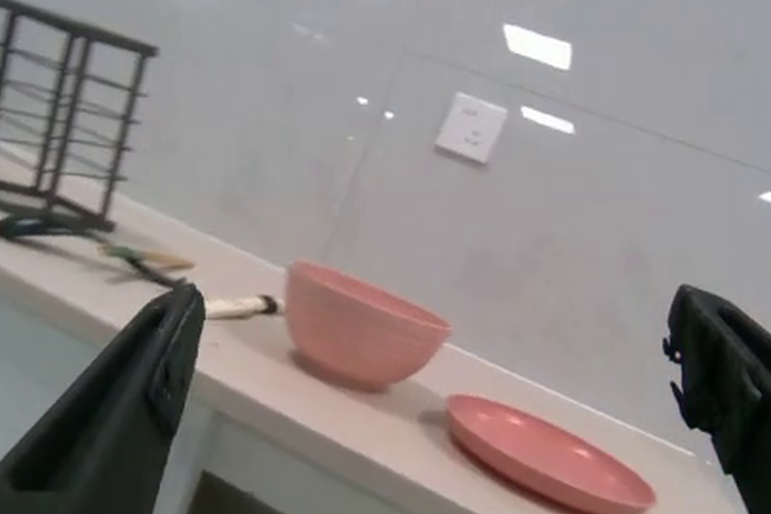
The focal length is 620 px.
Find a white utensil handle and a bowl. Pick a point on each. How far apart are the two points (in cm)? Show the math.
White utensil handle: pixel (252, 307), depth ≈ 59.0 cm
Bowl: pixel (370, 337), depth ≈ 46.7 cm
Difference in the image plane ≈ 12.0 cm
Depth difference = 59.0 − 46.7 = 12.3 cm
Distance = √(difference in the image plane² + depth difference²) = √(12.0² + 12.3²) = 17.2 cm
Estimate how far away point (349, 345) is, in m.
0.472
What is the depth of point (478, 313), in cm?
95.4
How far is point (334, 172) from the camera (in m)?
1.024
